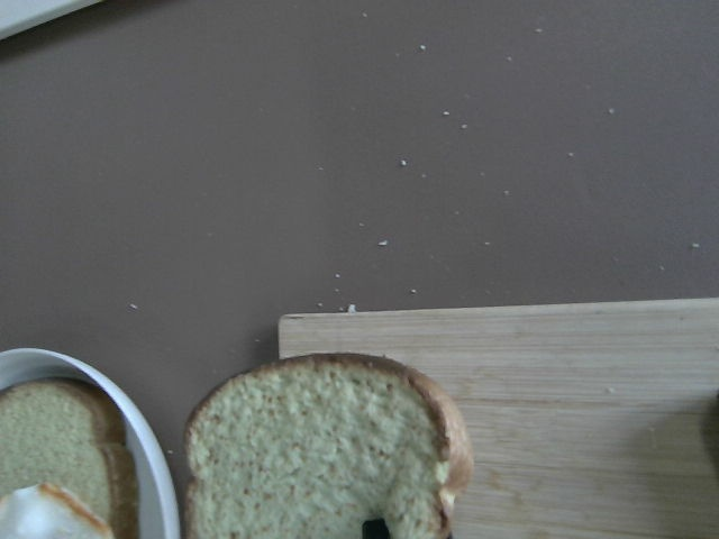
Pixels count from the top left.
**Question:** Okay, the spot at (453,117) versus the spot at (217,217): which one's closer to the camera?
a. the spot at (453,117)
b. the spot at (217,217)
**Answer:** a

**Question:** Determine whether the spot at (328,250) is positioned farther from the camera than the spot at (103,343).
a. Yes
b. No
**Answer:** b

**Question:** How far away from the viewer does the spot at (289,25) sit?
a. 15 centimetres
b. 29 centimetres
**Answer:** b

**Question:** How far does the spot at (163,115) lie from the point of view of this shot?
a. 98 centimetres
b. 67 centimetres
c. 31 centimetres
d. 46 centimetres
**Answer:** c

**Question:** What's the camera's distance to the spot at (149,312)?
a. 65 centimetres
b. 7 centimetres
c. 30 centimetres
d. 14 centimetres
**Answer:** c

